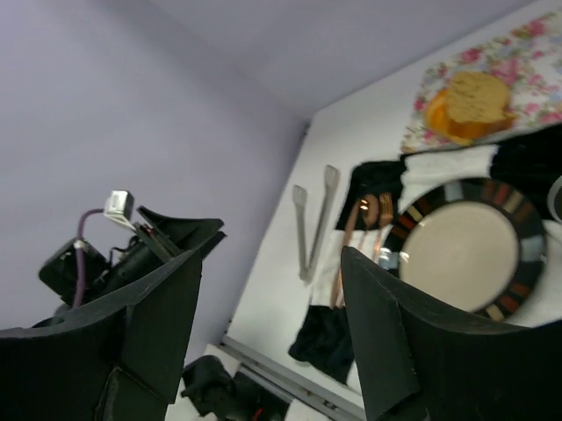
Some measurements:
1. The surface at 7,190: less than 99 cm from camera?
yes
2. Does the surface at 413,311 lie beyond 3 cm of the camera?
yes
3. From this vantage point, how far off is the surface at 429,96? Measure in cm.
66.3
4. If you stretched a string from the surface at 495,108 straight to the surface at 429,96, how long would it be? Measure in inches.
7.5
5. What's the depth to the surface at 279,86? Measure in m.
1.030
